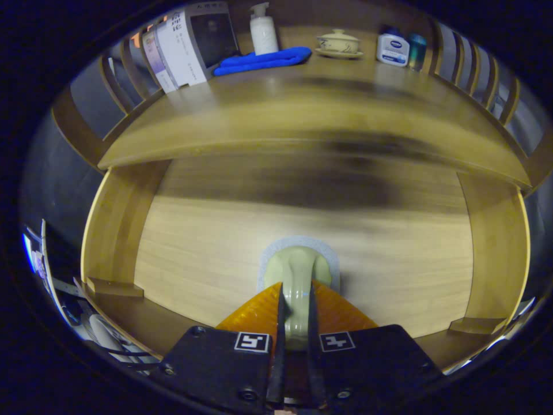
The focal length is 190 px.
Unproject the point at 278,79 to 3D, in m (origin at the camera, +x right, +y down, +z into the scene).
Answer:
(-0.004, -0.160, 0.156)

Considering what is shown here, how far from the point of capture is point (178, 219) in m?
0.24

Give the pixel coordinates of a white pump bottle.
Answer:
(263, 29)

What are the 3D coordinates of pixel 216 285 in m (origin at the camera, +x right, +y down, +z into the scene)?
(-0.070, 0.100, 0.185)

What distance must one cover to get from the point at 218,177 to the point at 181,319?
22.5 centimetres

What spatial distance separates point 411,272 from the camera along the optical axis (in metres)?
0.15

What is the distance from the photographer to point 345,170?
8.94 inches

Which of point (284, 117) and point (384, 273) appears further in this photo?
point (384, 273)

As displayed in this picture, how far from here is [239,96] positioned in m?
0.14

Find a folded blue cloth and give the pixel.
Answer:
(264, 59)

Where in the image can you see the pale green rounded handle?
[298,277]

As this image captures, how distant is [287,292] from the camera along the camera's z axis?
0.11m

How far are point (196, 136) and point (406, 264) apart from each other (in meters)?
0.25

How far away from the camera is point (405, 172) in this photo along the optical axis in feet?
0.69

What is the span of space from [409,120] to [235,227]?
0.709 ft

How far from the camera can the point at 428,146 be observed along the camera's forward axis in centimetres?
8.4

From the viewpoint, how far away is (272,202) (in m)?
0.22

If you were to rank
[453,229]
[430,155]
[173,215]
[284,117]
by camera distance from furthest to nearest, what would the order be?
[173,215] > [453,229] > [284,117] > [430,155]

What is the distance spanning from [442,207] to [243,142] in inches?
10.14

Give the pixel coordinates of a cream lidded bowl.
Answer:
(339,44)

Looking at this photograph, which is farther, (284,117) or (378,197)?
(378,197)
